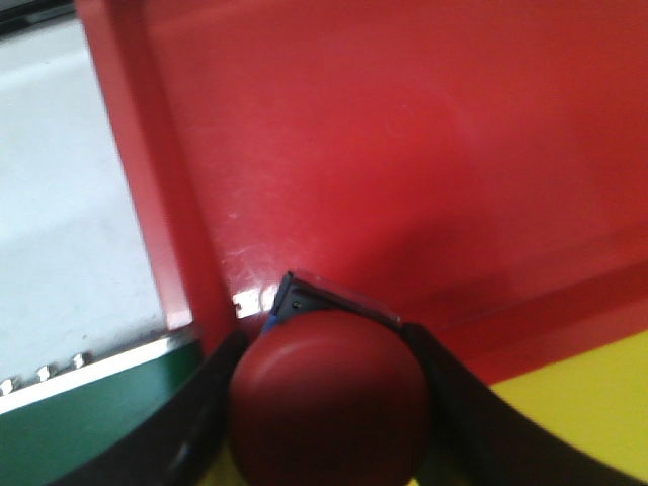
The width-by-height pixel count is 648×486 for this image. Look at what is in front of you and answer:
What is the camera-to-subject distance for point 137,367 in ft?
0.607

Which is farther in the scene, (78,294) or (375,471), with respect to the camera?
(78,294)

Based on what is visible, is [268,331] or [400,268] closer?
[268,331]

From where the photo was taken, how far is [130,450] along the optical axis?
2.67 inches

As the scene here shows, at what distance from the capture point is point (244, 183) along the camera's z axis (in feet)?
0.859

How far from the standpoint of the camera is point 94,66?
0.774 feet

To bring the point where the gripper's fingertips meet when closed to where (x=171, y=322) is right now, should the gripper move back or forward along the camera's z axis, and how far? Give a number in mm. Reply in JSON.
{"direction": "forward", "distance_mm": 103}

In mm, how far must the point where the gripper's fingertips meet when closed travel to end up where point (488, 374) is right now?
143

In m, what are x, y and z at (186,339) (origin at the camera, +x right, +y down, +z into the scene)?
(-0.051, 0.041, 0.189)

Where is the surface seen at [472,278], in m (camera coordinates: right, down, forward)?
(0.079, 0.025, 0.260)

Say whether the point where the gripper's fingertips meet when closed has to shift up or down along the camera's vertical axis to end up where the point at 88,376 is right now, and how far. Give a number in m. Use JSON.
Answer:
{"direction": "down", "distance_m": 0.021}

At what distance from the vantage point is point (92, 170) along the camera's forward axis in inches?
10.27

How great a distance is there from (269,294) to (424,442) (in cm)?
19.1

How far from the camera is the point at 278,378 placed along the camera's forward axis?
0.084 meters

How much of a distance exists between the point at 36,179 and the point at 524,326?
0.845 feet

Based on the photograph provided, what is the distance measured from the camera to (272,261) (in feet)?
0.846

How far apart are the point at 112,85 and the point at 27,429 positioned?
149mm

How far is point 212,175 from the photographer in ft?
0.856

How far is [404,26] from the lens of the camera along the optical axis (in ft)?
0.893

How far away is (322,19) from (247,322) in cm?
16.6

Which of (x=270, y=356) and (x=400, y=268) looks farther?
(x=400, y=268)

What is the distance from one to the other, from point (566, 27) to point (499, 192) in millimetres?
98

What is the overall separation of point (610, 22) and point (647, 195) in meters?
0.096

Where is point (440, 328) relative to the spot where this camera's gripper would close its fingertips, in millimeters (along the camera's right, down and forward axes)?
(59, 18, 140)

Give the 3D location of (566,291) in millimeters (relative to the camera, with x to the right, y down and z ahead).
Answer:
(125, 30, 256)
